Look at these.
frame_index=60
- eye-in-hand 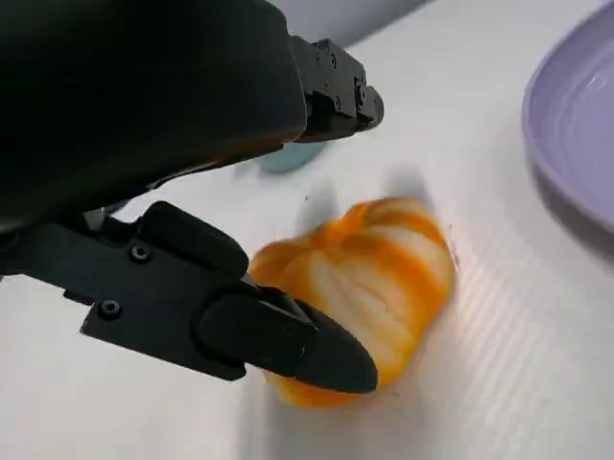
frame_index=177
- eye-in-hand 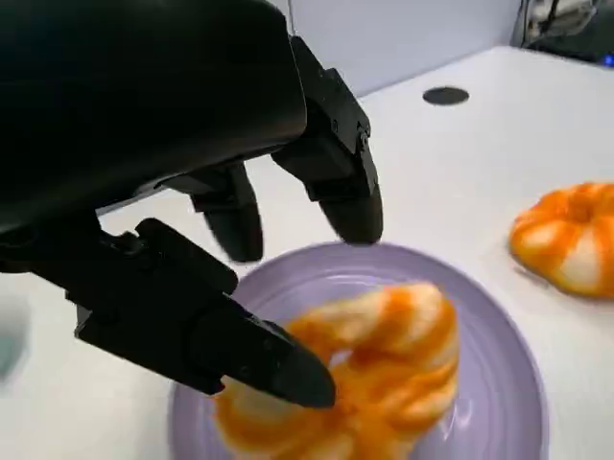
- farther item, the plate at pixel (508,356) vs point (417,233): point (417,233)
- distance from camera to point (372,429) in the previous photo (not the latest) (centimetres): 14.8
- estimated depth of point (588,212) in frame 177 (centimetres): 25.8
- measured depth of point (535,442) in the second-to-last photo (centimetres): 12.0
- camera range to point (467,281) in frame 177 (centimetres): 24.6
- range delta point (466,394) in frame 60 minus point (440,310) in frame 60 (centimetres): -2.5
